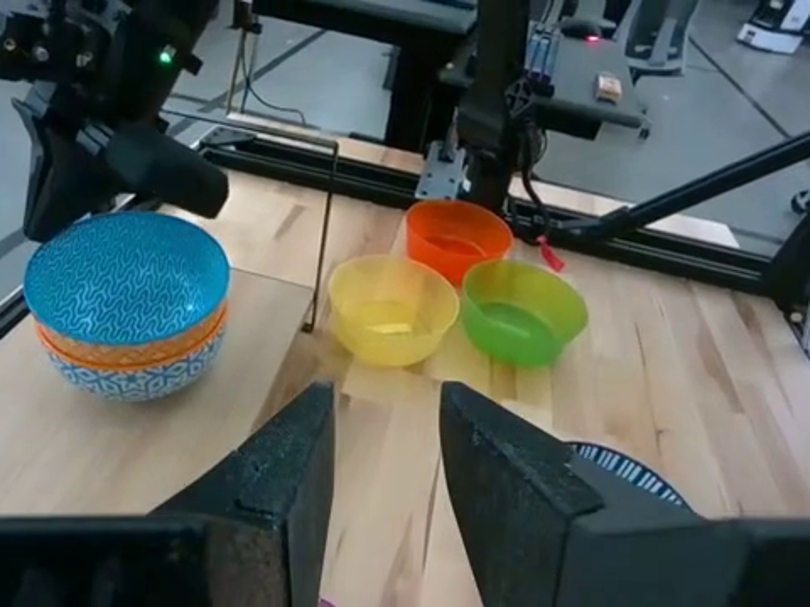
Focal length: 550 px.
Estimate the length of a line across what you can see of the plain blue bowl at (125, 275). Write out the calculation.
Physical size ~ 12.0 cm
Opposite edges: (24, 278), (228, 278)
Size in the image = 228 - 24 = 204 px
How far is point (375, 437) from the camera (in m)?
0.427
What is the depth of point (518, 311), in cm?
56.9
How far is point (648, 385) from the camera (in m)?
0.513
